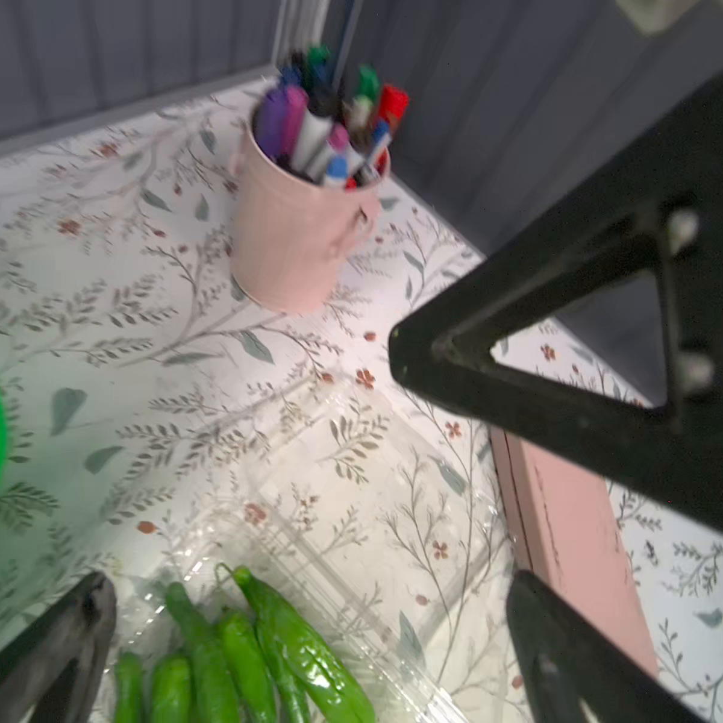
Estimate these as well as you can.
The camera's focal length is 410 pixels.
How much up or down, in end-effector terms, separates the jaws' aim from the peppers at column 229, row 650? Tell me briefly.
It's 4.9 inches down.

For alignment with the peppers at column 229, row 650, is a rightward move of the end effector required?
no

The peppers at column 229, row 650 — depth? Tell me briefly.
Looks like 8.0 inches.

